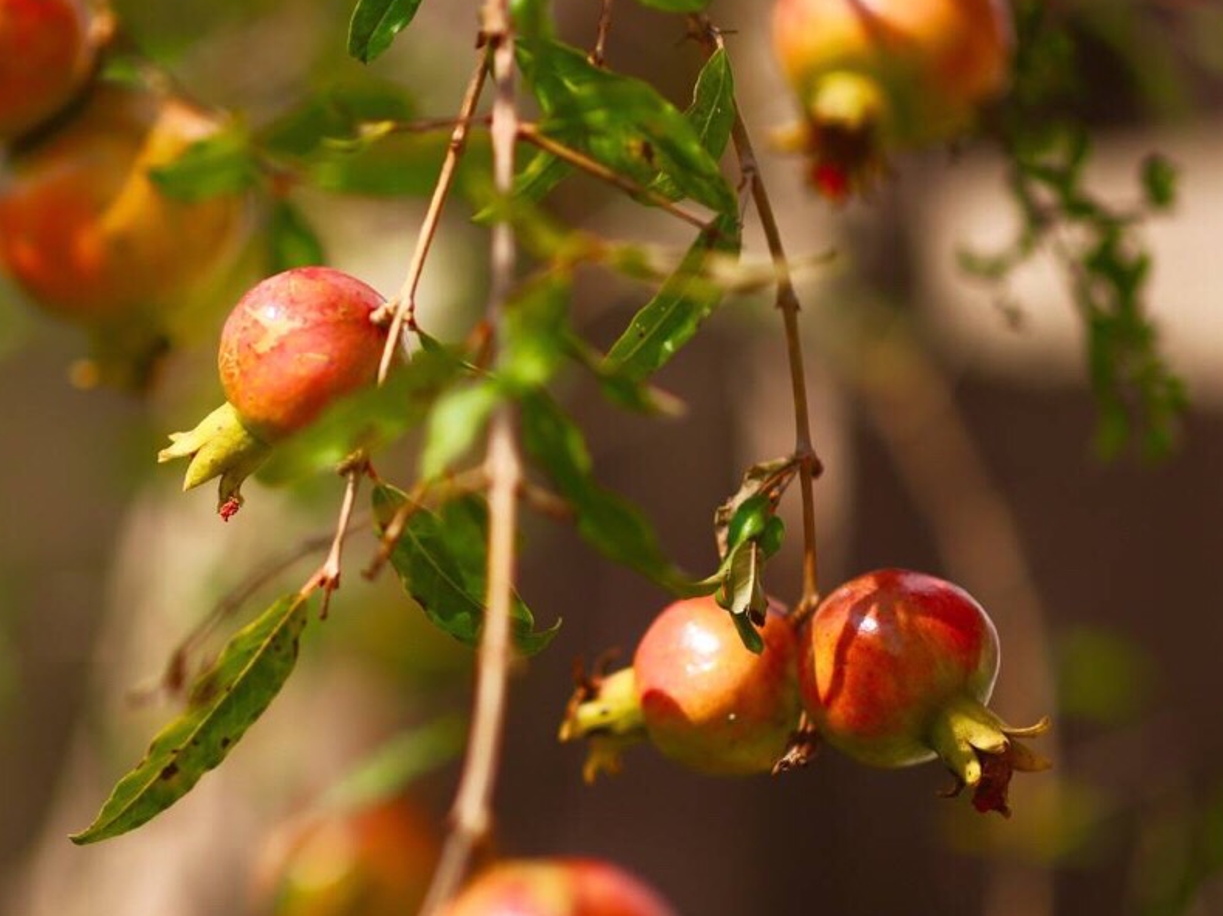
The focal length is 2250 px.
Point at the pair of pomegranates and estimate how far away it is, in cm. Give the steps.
Pixel: (830, 675)
Opposite edges: (578, 697), (1039, 726)
Apparent size = √((1039 - 578)² + (726 - 697)²) = 462 px
Real size ≈ 9.5 cm
Depth = focal length × real size / apparent size = 2250 × 9.5 / 462 = 46.3 cm
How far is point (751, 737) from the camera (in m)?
0.466
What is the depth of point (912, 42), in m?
0.543
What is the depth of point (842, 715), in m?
0.459
